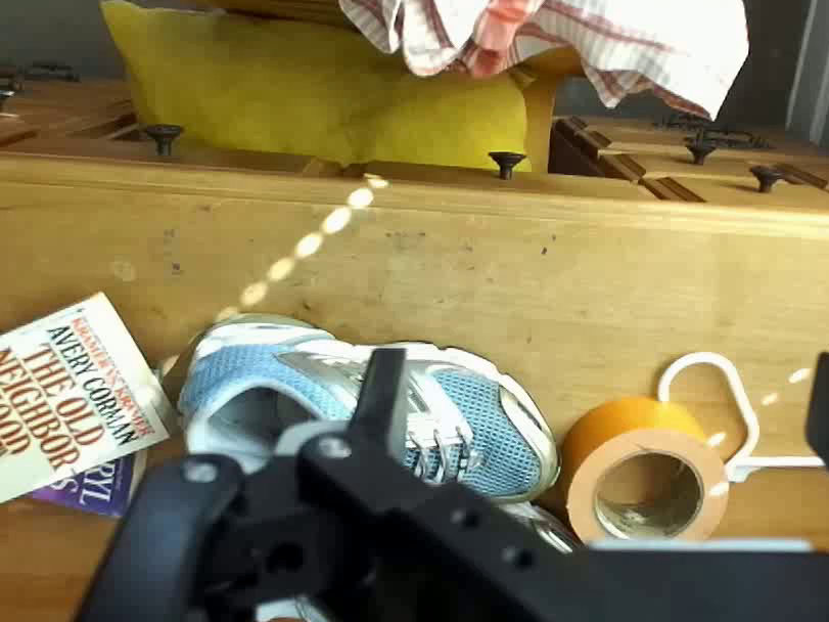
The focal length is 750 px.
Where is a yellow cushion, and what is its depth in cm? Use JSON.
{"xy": [274, 86], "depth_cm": 71.7}
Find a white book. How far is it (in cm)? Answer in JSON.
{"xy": [37, 405], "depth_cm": 50.0}
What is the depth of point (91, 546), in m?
0.60
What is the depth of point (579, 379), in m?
0.56
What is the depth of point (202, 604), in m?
0.09
